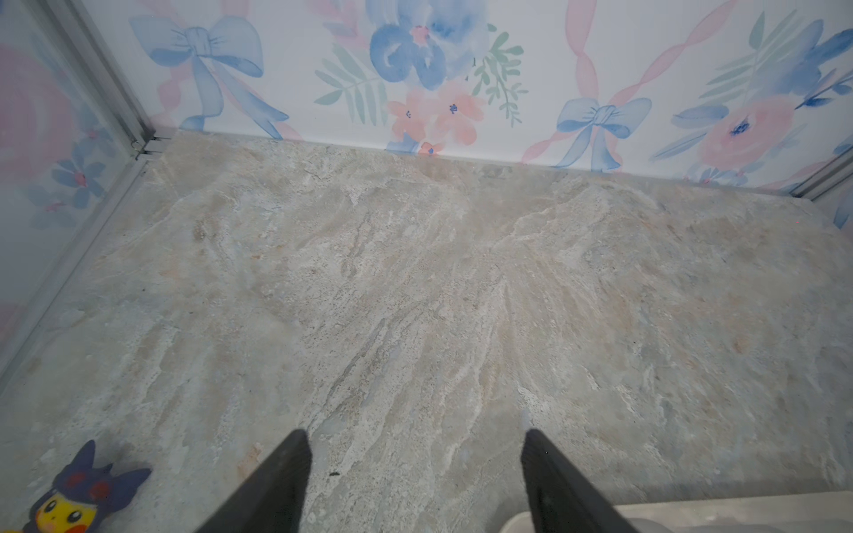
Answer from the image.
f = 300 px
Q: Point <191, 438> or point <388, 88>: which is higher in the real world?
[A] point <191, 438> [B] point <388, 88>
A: B
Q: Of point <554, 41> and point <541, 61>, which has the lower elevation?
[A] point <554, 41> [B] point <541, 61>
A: B
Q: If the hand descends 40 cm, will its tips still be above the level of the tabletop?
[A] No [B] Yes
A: A
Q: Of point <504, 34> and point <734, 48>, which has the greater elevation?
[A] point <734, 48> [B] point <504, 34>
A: A
